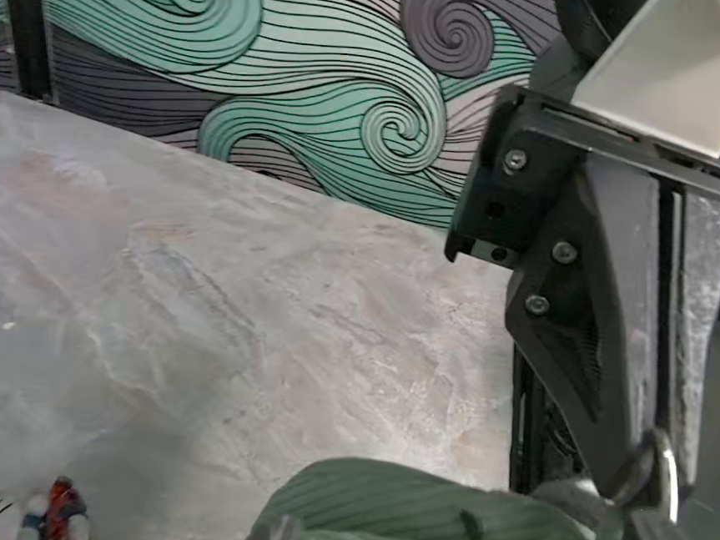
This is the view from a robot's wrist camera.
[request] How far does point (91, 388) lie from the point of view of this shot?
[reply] 52.2 cm
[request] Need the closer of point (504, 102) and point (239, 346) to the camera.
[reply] Point (504, 102)
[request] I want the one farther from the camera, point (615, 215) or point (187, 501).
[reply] Point (187, 501)
